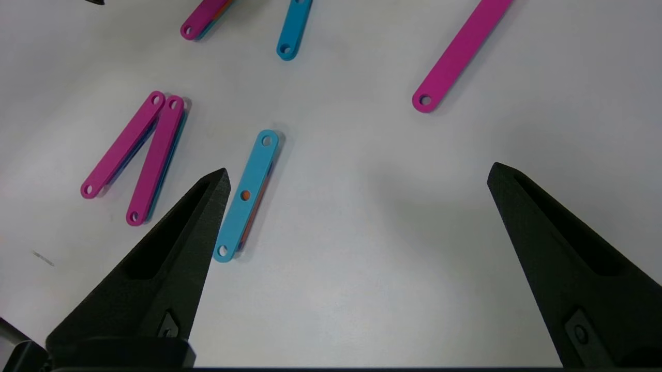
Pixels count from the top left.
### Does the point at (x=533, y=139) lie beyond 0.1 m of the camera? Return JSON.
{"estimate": true}

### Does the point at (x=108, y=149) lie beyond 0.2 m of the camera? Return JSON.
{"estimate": true}

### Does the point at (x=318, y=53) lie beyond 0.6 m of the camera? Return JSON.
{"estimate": false}

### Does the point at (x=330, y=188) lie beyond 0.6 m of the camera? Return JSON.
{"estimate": false}

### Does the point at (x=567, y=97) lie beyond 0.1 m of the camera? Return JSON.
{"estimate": true}

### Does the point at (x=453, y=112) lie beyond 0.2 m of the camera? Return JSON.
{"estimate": true}

